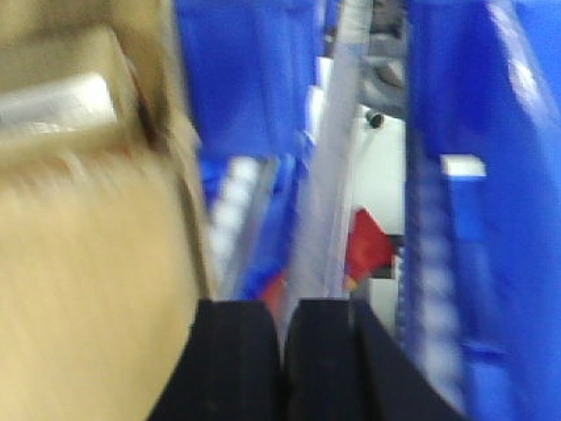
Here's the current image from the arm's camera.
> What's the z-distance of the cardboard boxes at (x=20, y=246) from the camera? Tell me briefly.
From the viewpoint of this photo, the cardboard boxes at (x=20, y=246) is 24.6 cm away.
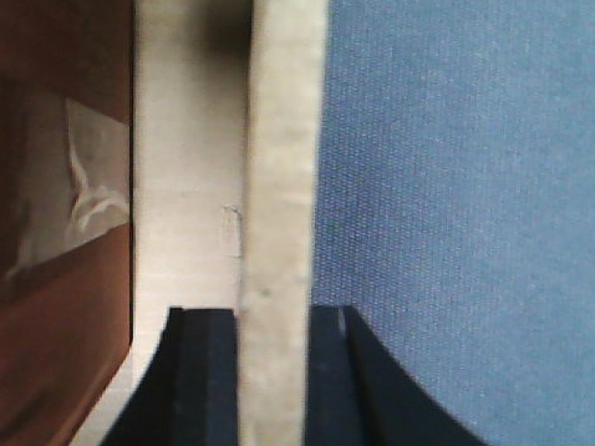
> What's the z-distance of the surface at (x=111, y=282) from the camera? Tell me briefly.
From the viewpoint of this photo, the surface at (x=111, y=282) is 18.6 cm away.
